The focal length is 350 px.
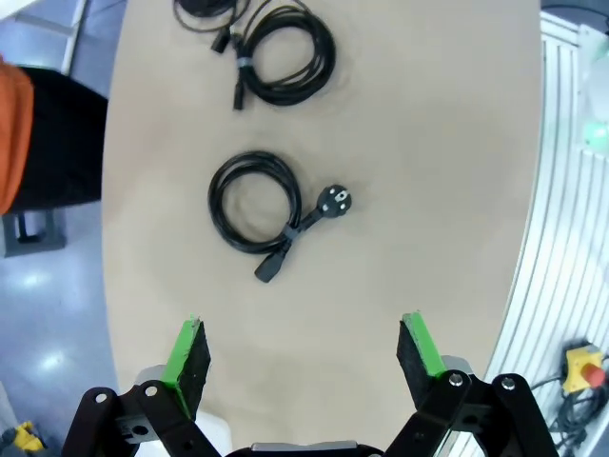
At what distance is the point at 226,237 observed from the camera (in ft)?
1.379

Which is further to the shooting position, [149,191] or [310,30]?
[149,191]

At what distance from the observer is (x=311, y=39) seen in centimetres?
37.5

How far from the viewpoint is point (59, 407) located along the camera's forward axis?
2018 mm

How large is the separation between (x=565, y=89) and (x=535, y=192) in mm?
198

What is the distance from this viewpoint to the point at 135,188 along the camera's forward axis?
18.06 inches

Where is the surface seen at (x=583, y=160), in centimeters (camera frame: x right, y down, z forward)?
(48.8, -12.9, 44.9)

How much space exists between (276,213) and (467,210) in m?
0.233

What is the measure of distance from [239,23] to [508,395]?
0.467 m

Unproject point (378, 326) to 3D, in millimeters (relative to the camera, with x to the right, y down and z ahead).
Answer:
(96, 117, 427)

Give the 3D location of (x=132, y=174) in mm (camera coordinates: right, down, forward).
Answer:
(-248, -87, 456)

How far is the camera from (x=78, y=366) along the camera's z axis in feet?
5.990

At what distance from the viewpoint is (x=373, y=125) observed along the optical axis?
382mm

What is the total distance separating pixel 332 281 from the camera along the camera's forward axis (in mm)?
427

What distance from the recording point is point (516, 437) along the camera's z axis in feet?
0.228

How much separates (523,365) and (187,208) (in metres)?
0.653

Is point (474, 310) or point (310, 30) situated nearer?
point (310, 30)

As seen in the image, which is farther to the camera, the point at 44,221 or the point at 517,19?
the point at 44,221

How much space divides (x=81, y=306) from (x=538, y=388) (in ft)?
6.958

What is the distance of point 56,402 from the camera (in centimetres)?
201.3

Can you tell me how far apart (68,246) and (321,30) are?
1.880 meters

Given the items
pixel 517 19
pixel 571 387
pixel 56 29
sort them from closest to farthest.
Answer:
pixel 517 19
pixel 571 387
pixel 56 29

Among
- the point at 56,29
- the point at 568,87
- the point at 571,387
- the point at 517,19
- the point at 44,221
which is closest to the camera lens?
the point at 517,19
